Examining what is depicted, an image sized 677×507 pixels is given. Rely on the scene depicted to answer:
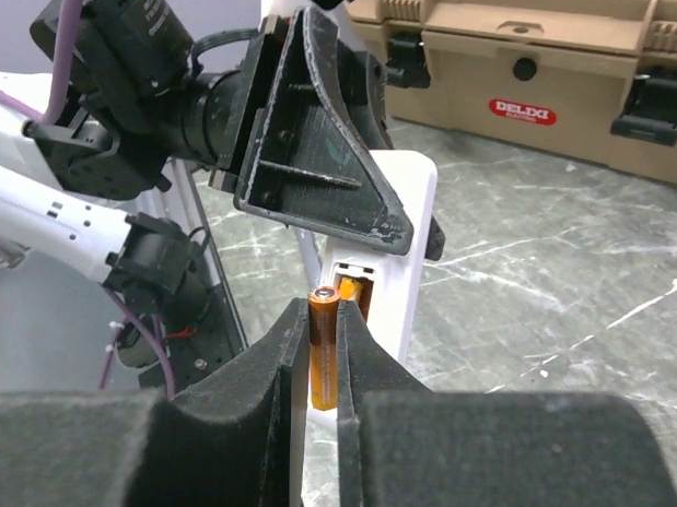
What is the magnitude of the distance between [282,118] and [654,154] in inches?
17.37

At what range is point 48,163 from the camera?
31.8 cm

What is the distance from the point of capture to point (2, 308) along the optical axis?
68.6 centimetres

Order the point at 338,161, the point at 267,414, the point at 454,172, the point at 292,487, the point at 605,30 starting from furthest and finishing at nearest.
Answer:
1. the point at 454,172
2. the point at 605,30
3. the point at 338,161
4. the point at 292,487
5. the point at 267,414

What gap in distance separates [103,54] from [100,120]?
2.28 inches

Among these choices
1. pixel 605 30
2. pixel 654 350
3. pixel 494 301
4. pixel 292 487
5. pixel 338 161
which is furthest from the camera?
pixel 494 301

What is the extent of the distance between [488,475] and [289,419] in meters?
0.071

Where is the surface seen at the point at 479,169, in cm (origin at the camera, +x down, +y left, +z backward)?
(-10.6, -17.8, -59.6)

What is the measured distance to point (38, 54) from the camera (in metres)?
0.579

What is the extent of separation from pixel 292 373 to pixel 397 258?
0.116 metres

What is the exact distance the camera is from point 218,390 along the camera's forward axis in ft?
0.255

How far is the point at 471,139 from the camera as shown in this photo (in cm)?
62.7

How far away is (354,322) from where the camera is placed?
0.387 ft

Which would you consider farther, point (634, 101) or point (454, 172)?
point (454, 172)

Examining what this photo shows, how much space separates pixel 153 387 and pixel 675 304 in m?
0.550

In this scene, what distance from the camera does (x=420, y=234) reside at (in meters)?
0.205

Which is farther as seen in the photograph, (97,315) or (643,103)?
(97,315)

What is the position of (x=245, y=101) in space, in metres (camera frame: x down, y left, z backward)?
(-0.073, 0.045, -0.227)

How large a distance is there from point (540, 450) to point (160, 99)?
0.961 ft

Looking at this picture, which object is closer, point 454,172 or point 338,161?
point 338,161

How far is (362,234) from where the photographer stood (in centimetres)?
20.2

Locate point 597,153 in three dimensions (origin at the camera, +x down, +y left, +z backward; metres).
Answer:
(-0.113, -0.293, -0.531)

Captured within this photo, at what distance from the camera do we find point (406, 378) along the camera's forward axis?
0.084 m
